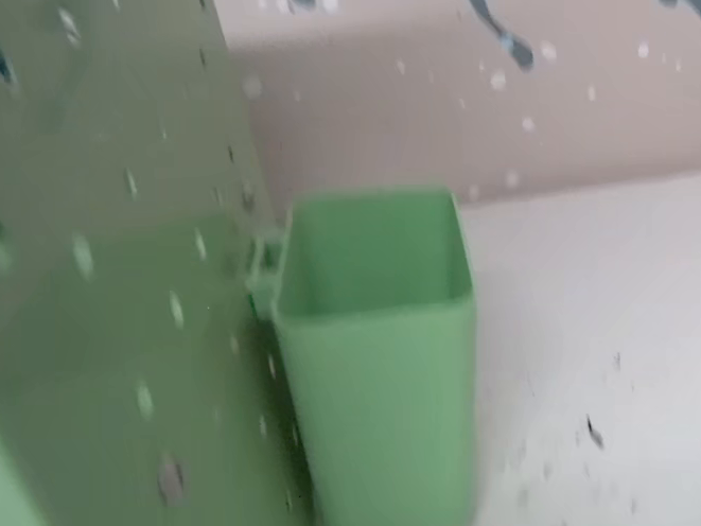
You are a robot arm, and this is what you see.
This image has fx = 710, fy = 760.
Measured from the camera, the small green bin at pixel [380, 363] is 225 mm away.
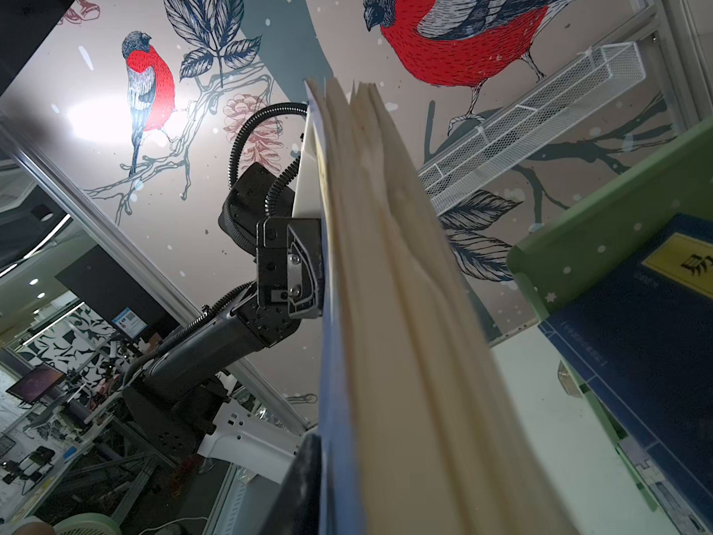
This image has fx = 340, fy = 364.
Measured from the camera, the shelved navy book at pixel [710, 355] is 184 mm away.
